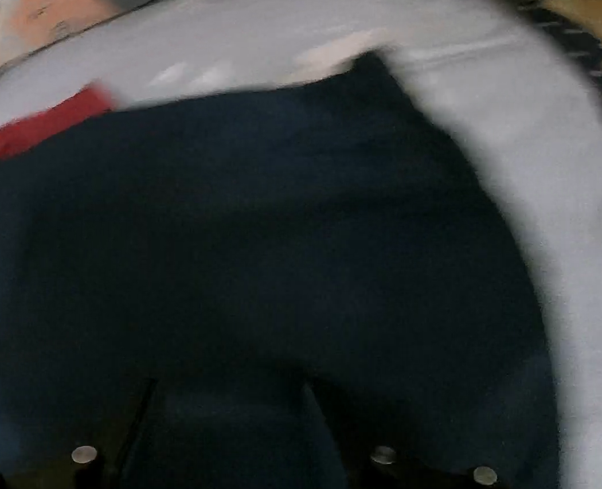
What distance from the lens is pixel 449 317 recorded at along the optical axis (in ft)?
0.422

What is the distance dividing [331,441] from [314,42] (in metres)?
0.287

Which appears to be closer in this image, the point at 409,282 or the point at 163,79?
the point at 409,282

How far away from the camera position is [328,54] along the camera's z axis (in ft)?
0.823

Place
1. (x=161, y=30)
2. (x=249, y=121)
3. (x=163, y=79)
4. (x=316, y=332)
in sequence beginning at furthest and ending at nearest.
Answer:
(x=161, y=30), (x=163, y=79), (x=249, y=121), (x=316, y=332)

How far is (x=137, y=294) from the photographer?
13.4cm

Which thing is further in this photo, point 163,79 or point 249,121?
point 163,79

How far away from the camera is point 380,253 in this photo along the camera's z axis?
143 mm

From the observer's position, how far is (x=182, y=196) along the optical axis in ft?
0.516

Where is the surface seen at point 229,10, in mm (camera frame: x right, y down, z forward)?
(-66, -273, 335)

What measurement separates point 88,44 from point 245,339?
1.583ft

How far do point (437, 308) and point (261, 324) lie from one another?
2.74 inches

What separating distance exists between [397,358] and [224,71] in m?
0.246

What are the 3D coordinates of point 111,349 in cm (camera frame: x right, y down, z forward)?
(-7.5, 4.1, 12.1)

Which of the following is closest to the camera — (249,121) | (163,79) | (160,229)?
(160,229)

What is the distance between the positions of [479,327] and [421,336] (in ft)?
0.088

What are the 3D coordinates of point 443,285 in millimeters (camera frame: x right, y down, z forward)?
(59, 15, 136)

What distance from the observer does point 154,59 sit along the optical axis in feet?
0.980

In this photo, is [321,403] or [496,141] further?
[496,141]

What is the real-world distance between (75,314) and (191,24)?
1.145ft

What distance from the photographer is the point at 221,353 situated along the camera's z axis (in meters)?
0.123

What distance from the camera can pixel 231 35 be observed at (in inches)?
11.62

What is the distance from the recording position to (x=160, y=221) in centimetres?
15.1
